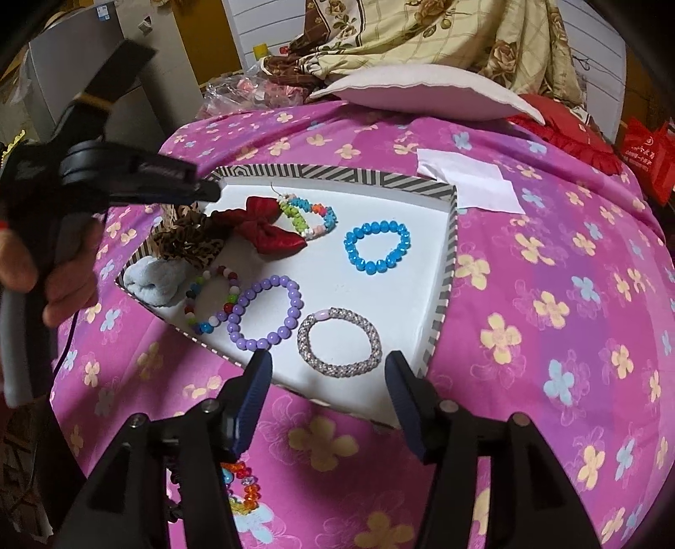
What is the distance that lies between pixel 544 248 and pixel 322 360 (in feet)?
0.859

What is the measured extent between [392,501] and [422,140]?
0.455 m

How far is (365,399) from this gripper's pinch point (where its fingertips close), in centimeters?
5.7

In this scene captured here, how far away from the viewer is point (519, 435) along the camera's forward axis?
5.4cm

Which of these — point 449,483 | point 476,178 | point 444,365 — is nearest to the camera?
point 449,483

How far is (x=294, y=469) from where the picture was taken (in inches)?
5.60

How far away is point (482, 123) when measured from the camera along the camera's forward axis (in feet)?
1.221

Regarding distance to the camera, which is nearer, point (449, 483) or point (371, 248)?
point (449, 483)

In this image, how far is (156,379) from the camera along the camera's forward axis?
0.642ft

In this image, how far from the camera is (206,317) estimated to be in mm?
221

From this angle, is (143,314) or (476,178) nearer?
(143,314)

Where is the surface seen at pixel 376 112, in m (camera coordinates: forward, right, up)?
(0.444, 0.108, 0.371)

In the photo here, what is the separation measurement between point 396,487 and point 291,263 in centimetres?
20.7

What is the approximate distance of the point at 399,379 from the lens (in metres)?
0.097

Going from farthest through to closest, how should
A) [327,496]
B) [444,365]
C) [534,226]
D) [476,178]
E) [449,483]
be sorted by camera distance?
[476,178] → [534,226] → [444,365] → [327,496] → [449,483]

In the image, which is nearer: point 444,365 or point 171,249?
point 444,365

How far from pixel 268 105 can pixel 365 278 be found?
81.8cm

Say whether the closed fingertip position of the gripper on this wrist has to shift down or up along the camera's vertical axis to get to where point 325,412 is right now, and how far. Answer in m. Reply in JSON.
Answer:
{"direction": "down", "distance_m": 0.048}

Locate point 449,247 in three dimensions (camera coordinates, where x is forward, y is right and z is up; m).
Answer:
(0.195, 0.103, 0.034)

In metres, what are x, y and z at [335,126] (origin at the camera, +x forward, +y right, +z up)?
(0.412, 0.017, 0.301)

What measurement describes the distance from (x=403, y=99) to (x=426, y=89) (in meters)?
0.051

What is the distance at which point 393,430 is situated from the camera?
148 mm

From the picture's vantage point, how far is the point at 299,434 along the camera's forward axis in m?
0.157

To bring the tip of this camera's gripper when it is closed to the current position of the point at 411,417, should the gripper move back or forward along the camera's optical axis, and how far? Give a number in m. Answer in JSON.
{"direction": "back", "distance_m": 0.051}

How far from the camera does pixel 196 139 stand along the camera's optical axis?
0.580m

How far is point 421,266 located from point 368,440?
14.9cm

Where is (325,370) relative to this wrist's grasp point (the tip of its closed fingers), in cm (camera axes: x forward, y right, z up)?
(4.7, -0.2, -2.1)
